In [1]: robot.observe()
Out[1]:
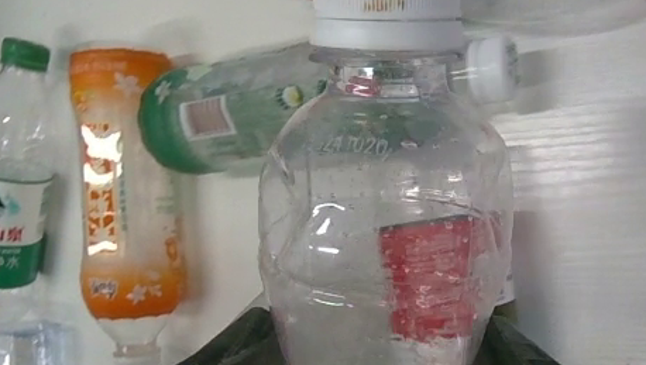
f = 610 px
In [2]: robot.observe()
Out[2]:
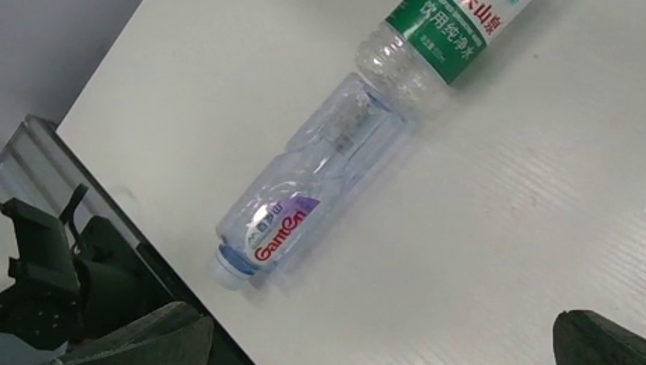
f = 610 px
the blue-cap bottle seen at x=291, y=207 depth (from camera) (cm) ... 43
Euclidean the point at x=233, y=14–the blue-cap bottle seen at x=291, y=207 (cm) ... 24
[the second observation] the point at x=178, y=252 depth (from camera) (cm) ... 54
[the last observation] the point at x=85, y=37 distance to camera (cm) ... 71
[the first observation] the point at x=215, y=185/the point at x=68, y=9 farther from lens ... point at x=68, y=9
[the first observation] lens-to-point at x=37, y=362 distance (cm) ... 51
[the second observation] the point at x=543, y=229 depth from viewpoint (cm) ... 37
